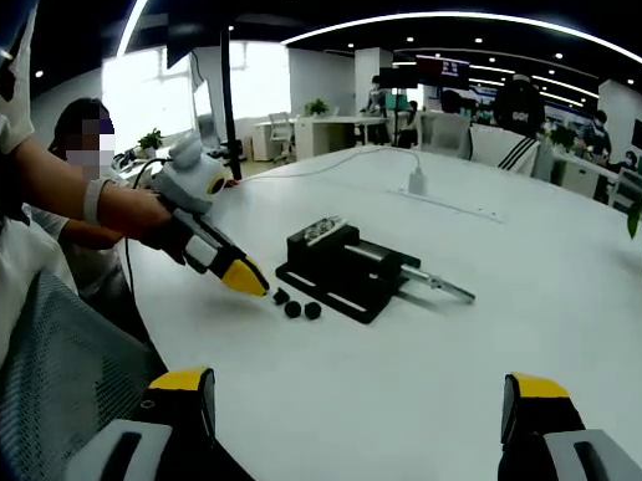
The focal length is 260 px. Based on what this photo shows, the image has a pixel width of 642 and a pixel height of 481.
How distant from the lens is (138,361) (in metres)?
0.212

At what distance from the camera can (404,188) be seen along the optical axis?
0.636 metres

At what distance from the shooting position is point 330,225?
0.355 metres

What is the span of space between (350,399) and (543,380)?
156 mm

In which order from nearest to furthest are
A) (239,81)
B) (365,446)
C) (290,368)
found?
(365,446) → (290,368) → (239,81)

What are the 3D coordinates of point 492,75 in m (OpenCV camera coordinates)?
(3.246, -3.358, 3.636)

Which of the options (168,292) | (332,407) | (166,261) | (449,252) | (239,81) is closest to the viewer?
(332,407)

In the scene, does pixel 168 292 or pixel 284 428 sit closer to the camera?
pixel 284 428

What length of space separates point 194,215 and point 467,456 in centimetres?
36.2

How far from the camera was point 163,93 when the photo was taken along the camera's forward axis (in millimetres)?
2877

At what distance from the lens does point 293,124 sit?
3.899m

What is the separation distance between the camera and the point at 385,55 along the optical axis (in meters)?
4.113

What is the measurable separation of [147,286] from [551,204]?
0.962 meters

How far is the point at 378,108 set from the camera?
359.0cm

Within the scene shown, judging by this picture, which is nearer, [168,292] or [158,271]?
[168,292]

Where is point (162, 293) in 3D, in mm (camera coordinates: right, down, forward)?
(-230, 74, 325)

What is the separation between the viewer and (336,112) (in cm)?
403.9

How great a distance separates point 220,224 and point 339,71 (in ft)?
19.177

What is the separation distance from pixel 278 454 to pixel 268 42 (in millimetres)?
5385

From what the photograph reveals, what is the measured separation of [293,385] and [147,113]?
4.094 m

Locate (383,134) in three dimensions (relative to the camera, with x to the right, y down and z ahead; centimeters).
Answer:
(90.8, -159.4, 365.2)

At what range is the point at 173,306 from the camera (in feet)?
0.988

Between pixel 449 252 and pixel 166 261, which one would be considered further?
pixel 166 261
